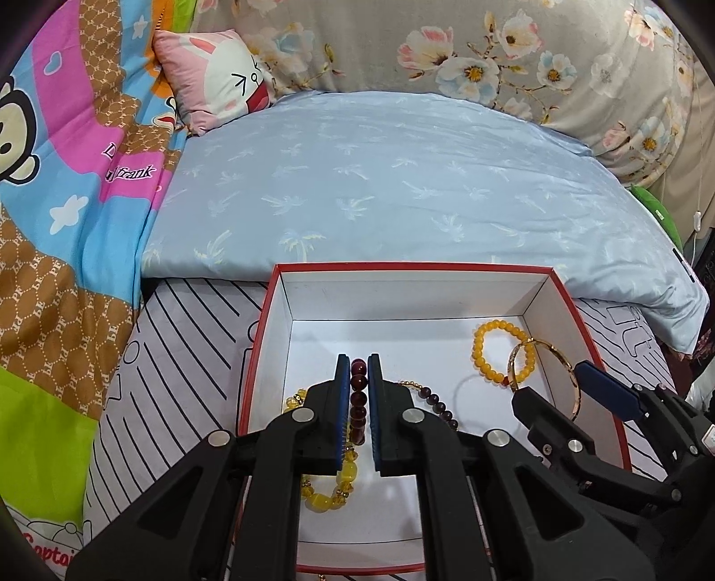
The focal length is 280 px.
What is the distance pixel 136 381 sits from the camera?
0.575 ft

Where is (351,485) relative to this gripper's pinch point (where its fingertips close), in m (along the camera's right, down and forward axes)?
(-0.003, 0.090, 0.013)

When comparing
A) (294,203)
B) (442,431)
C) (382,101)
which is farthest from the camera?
(382,101)

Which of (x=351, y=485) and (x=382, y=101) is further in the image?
(x=382, y=101)

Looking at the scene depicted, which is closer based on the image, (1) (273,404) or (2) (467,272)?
(1) (273,404)

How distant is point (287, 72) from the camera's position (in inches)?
26.84

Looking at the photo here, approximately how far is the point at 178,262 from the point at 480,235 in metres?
0.313

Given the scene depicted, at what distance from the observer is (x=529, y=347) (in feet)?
0.687

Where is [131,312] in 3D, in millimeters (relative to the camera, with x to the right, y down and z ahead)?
(-242, 24, 221)

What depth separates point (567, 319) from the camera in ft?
0.567

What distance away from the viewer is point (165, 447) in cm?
14.4

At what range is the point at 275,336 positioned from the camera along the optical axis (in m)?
0.176

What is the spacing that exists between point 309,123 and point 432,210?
408mm

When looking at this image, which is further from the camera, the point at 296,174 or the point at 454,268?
the point at 296,174

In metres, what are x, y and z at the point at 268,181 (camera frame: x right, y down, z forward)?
(-0.115, -0.142, 0.325)

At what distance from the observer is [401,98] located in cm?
70.9

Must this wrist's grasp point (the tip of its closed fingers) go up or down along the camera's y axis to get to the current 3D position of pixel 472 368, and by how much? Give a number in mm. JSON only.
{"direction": "down", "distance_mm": 29}

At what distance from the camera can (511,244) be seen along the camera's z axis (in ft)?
0.856

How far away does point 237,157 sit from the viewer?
0.390 meters

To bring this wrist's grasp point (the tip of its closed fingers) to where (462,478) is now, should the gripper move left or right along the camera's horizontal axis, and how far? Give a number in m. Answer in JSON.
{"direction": "right", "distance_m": 0.024}

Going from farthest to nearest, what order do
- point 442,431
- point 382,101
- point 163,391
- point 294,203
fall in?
point 382,101
point 294,203
point 163,391
point 442,431

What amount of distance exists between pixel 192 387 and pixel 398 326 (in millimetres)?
180

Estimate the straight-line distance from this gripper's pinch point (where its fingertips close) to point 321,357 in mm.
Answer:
86

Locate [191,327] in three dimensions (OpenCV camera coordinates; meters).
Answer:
(-0.153, 0.034, 0.219)

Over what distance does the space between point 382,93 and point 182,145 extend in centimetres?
63.8

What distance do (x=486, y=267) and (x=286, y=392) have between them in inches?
6.99

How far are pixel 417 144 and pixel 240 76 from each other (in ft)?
1.768
